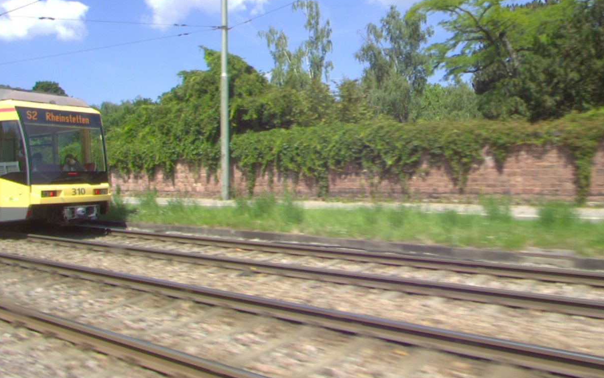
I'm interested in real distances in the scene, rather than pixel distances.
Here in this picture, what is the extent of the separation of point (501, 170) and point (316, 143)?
6.72 metres

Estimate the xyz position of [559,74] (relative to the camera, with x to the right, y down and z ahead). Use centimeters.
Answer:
(1158, -493, 2085)

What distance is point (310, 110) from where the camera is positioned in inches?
821

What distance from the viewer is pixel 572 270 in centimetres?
658

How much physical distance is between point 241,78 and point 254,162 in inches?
147

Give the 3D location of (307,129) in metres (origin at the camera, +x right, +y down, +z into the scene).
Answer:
(0.23, -2.22, 19.12)

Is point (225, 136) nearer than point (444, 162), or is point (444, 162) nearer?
point (444, 162)

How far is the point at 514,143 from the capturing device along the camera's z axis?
14.1 metres

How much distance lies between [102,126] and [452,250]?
31.0 ft

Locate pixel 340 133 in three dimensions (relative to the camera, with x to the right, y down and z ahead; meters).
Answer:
(1.40, -1.91, 17.63)

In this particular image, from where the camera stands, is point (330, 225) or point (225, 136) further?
point (225, 136)

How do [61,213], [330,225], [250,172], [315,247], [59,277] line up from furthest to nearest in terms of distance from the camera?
1. [250,172]
2. [61,213]
3. [330,225]
4. [315,247]
5. [59,277]

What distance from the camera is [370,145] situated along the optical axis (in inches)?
659

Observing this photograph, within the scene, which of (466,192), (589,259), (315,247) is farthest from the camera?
(466,192)

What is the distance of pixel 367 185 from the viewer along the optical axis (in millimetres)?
17263

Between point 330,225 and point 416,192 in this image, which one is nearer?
point 330,225

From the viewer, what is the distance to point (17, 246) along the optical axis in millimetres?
11144

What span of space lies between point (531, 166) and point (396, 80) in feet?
79.9

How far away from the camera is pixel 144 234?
39.9 ft

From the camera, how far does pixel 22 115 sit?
11.9m

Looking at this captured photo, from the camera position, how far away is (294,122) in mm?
21919

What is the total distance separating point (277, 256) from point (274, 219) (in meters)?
2.62

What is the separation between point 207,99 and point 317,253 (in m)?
14.4
